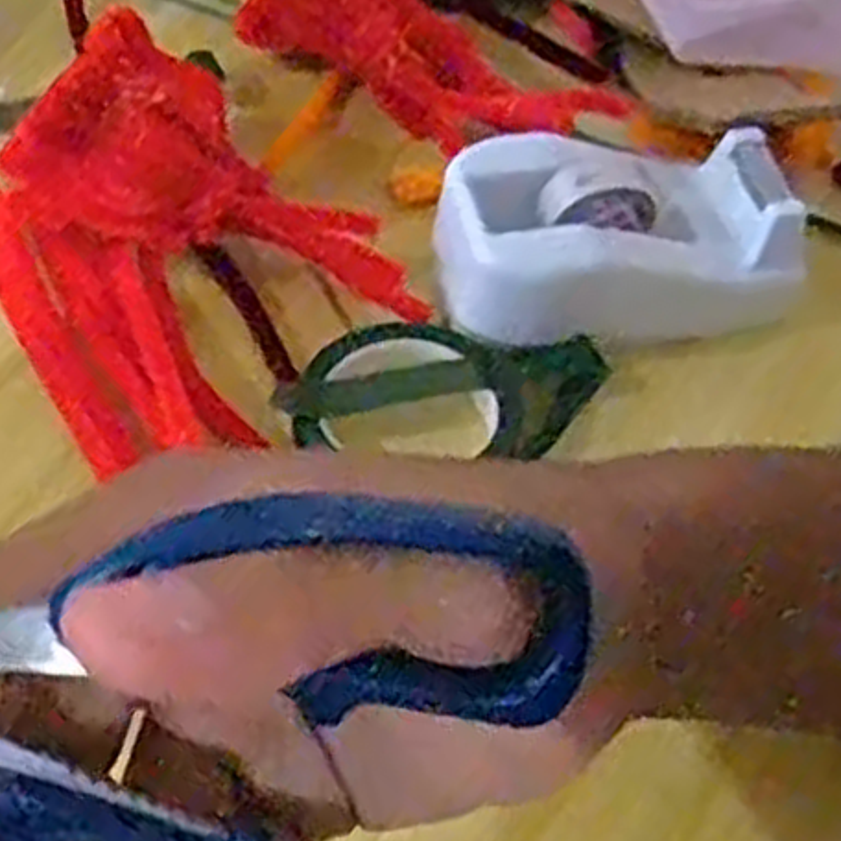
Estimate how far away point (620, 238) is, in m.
0.36
